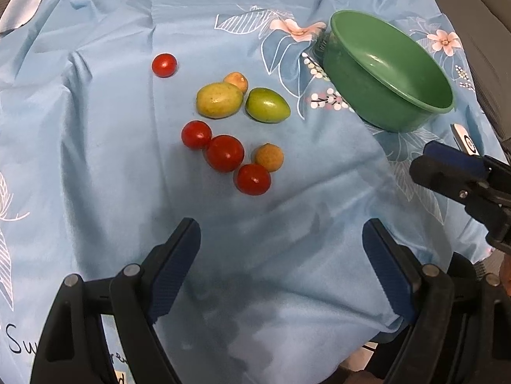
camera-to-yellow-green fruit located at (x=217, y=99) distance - 21 centimeters.
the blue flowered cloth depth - 15 centimeters.
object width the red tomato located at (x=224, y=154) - 3 centimeters.
